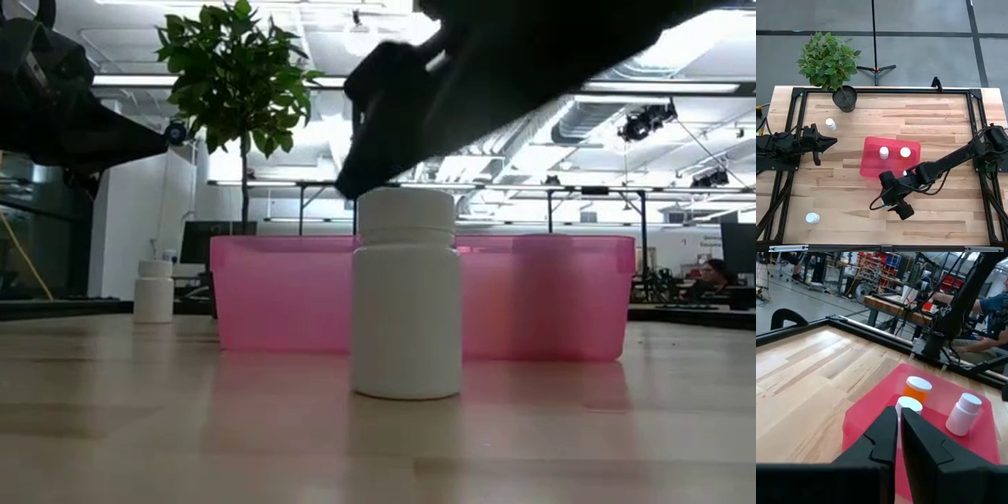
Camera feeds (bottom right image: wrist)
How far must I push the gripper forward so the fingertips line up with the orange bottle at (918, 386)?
0.262 meters.

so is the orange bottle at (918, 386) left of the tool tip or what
No.

